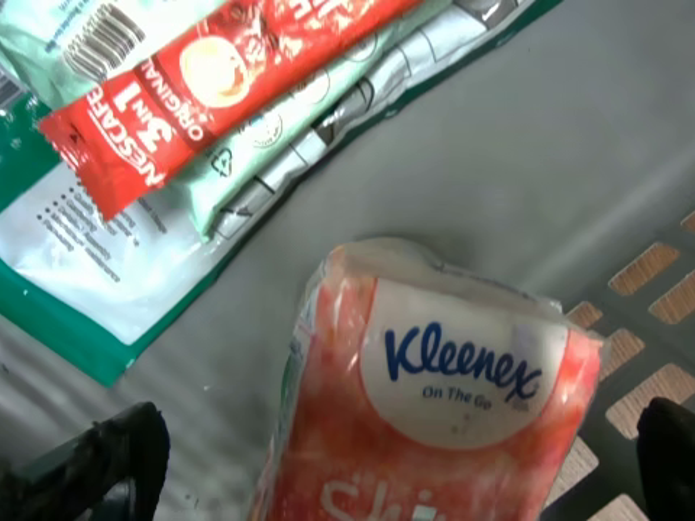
Find the depth of the red packet at (128,135). Use a full sentence.
=> Relative to the camera, the red packet at (128,135) sits at a depth of 12.6 centimetres.
Check whether the red packet at (128,135) lies right of the TCP. True or false?
=> False.
